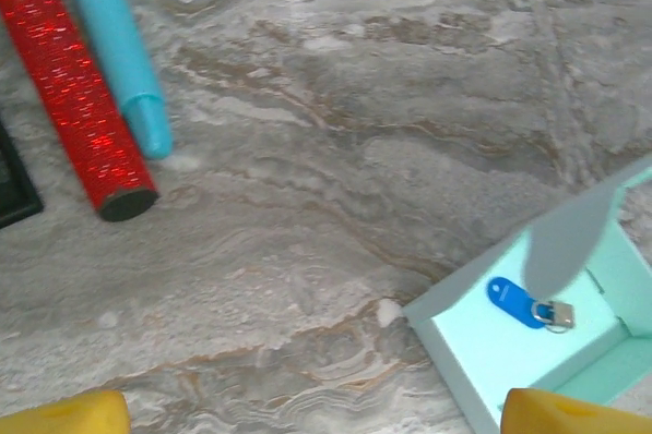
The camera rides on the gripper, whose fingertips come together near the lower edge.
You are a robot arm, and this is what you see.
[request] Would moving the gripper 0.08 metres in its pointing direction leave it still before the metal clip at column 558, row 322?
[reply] yes
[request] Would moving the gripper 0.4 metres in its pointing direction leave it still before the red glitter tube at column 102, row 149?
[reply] no
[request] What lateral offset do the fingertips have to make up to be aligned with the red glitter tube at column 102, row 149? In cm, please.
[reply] left 12.6
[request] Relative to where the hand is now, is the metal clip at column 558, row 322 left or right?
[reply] right
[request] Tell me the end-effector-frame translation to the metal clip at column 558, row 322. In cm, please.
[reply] right 17.3 / down 10.0 / forward 18.3
